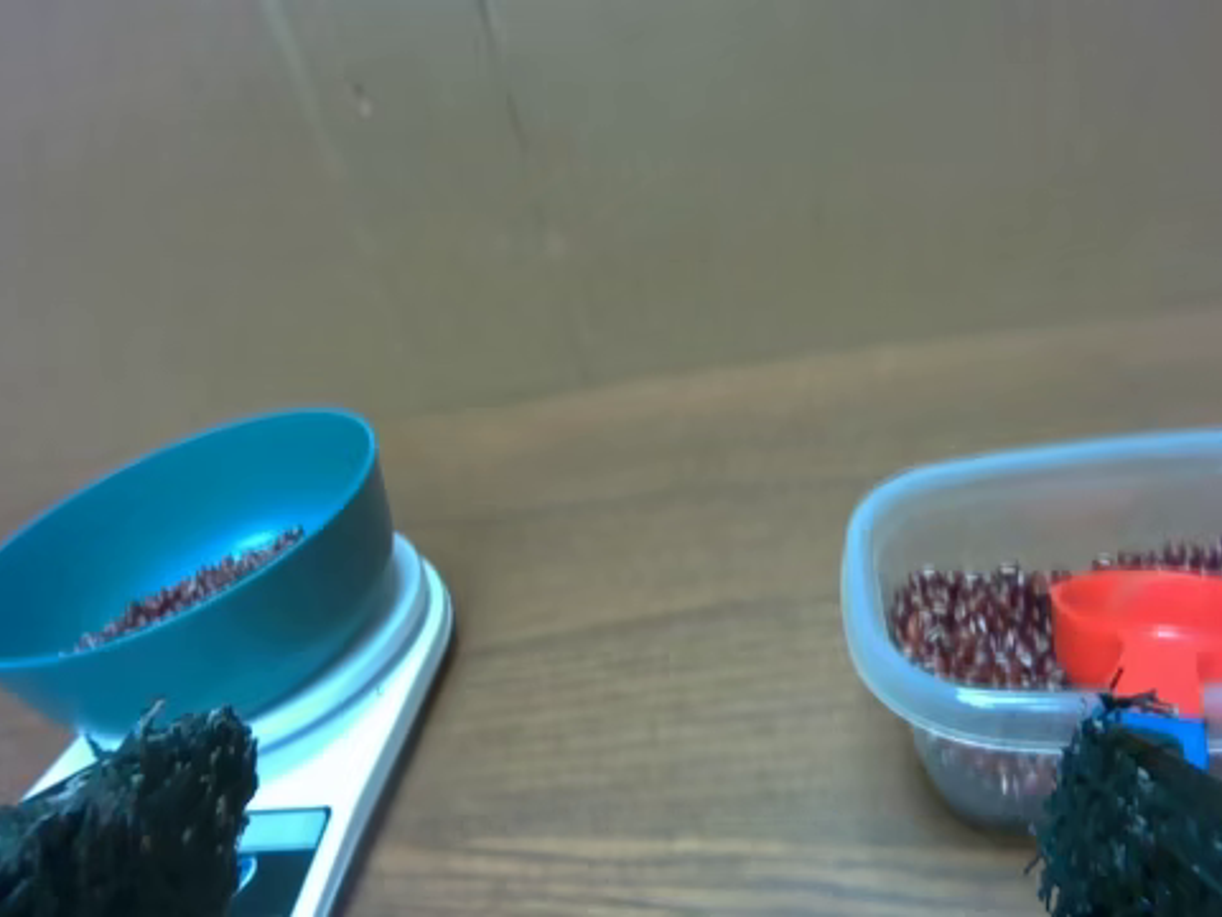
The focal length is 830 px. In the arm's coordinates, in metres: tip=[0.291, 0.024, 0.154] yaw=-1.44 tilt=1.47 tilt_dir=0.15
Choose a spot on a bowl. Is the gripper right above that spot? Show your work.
Bowl: pixel (276, 472)
Spot straight below the gripper: below the picture
Error right in the picture ≈ -0.219 m
Error up in the picture ≈ 0.284 m
Picture right, in the arm's axes = (cos(yaw), sin(yaw)) = (cos(-1.44), sin(-1.44)) = (0.130, -0.991)
Picture up, in the arm's axes = (-sin(yaw), cos(yaw)) = (0.991, 0.130)
Move = error right * picture right + error up * picture up = -0.219 * (0.130, -0.991) + 0.284 * (0.991, 0.130) = (0.253, 0.254) m
New position = tip + move = (0.291, 0.024) + (0.253, 0.254) = (0.544, 0.278) m
Distance to move = sqrt(0.253^2 + 0.254^2) = 0.359 m
Lined up (within 0.02 m)? 0.359 >= 0.02, so no
